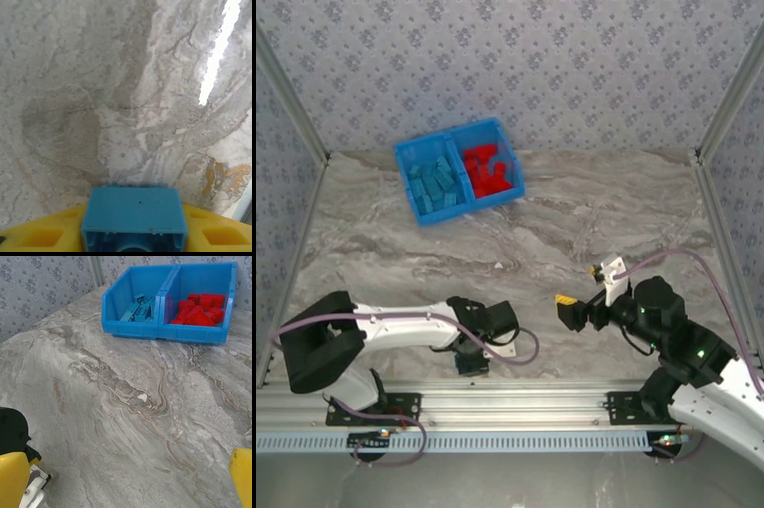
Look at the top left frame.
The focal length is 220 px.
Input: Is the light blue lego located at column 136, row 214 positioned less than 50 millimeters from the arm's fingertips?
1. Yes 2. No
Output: 1.
